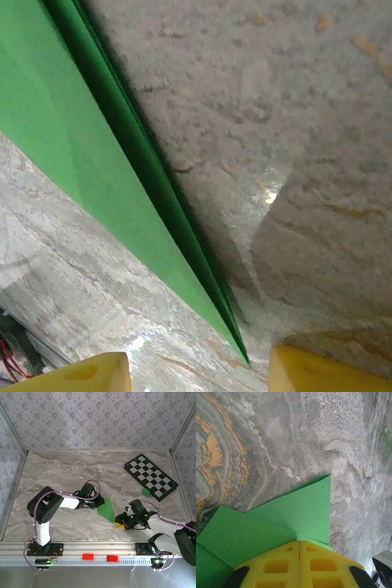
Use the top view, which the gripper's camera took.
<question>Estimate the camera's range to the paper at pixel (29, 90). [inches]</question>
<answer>I'd estimate 4.4 inches.</answer>
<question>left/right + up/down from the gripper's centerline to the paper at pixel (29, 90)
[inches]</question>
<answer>Approximately 1.7 inches left and 2.1 inches up.</answer>
